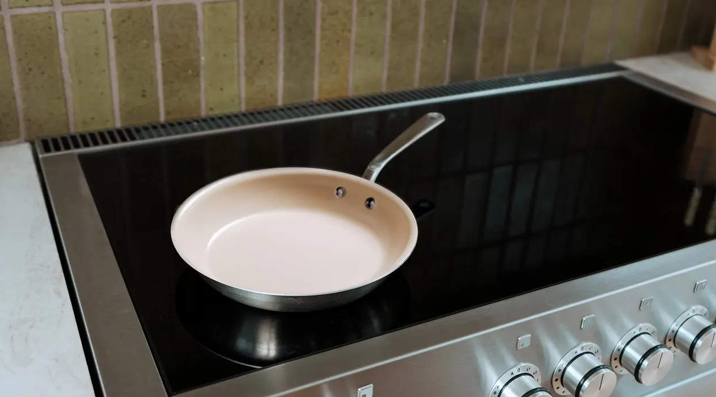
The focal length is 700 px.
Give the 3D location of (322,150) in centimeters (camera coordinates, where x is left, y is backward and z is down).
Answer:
(5, -90, -6)

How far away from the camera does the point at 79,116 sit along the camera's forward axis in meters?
0.90

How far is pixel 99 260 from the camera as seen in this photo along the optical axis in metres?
0.65

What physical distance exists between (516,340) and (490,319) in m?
0.03

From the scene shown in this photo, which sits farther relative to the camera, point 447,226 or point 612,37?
point 612,37

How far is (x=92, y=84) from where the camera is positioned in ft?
2.91

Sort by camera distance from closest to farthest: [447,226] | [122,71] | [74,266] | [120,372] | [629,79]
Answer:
1. [120,372]
2. [74,266]
3. [447,226]
4. [122,71]
5. [629,79]

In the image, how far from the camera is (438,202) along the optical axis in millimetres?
798

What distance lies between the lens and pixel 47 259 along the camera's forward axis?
66cm

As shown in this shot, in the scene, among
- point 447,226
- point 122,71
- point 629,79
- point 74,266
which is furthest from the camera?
point 629,79

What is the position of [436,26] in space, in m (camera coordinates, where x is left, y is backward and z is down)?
(-0.12, -1.07, -0.26)

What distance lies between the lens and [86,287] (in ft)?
2.01

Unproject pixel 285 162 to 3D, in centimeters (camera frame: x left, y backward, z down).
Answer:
(9, -87, -4)

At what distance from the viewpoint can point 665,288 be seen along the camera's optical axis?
67 cm

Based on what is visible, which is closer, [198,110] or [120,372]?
[120,372]

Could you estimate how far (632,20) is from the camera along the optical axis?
1.23 metres

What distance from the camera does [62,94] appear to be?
875 millimetres

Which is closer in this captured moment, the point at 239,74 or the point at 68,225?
the point at 68,225

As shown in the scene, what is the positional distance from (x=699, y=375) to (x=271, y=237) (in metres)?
0.50

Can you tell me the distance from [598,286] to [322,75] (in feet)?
1.75

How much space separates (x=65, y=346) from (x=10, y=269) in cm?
13

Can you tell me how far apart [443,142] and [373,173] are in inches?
7.0

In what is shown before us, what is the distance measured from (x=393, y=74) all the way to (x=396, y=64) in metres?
0.01
